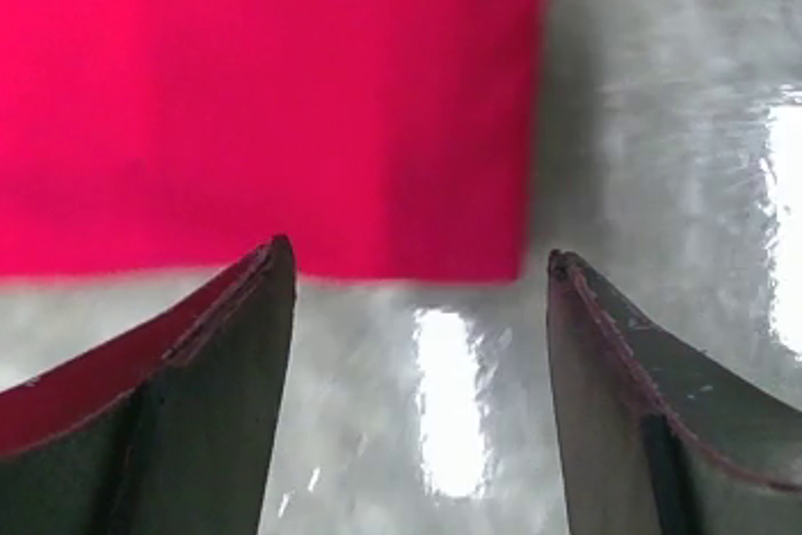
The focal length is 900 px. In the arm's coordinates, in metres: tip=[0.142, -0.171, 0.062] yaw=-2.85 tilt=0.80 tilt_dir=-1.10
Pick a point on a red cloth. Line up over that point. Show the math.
Red cloth: at (161, 30)
Where the gripper would land: (474, 220)
Error right in the image ≈ -0.075 m
Error up in the image ≈ 0.043 m
Image right, in the arm's axes = (cos(yaw), sin(yaw)) = (cos(-2.85), sin(-2.85)) = (-0.958, -0.287)
Image up, in the arm's axes = (-sin(yaw), cos(yaw)) = (0.287, -0.958)
Move = error right * image right + error up * image up = -0.075 * (-0.958, -0.287) + 0.043 * (0.287, -0.958) = (0.084, -0.020) m
Goal = tip + move = (0.142, -0.171) + (0.084, -0.020) = (0.226, -0.191) m
Distance to move = sqrt(0.084^2 + (-0.020)^2) = 0.086 m
Lined up before moving (within 0.02 m)? 0.086 >= 0.02, so no
